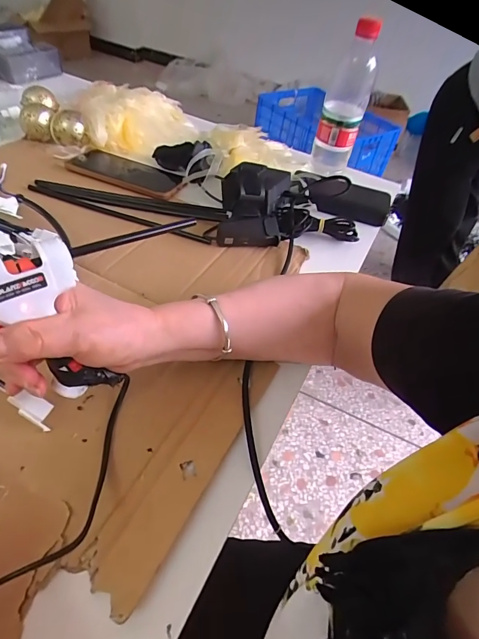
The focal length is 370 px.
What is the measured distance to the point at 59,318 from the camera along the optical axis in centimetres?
22.6

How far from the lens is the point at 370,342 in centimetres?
31.1

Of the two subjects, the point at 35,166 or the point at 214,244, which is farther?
the point at 35,166

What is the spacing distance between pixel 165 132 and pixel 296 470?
0.934 meters

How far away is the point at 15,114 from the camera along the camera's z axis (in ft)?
2.151

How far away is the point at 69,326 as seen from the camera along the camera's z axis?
0.733 feet

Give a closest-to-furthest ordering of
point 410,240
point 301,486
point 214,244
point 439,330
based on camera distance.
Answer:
point 439,330, point 214,244, point 301,486, point 410,240

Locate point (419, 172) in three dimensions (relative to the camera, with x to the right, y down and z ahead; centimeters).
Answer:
(61.2, -50.0, 127.2)

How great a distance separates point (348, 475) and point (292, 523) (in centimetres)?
22.5

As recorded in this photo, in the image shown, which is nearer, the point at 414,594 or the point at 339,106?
the point at 414,594

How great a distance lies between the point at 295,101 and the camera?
226.9cm

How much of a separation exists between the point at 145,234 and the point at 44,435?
6.82 inches

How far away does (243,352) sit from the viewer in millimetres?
328

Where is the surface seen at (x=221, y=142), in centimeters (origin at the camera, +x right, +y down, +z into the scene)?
(-3.0, -29.0, 61.0)

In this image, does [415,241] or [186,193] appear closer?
[186,193]

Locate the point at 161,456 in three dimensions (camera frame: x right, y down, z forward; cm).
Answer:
(-6.0, 10.6, 29.1)

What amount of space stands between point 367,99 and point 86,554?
2.155 feet

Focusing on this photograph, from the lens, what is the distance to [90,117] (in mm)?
600

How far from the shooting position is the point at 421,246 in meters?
1.449

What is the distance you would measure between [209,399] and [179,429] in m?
0.038

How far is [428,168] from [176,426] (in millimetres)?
1298

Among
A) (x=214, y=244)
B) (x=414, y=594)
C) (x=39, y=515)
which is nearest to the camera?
(x=414, y=594)

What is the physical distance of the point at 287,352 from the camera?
0.338m
